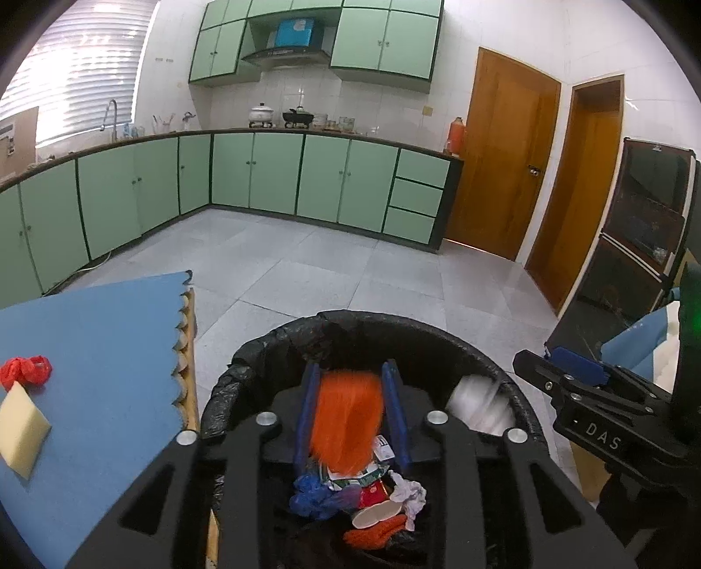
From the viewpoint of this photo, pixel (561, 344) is nine hundred ninety-seven millimetres away.
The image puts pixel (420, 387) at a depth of three hundred fifty-one millimetres.
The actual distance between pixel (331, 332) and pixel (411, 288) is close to one thousand two hundred fifty-three millimetres.
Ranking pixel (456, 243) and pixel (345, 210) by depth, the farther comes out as pixel (456, 243).
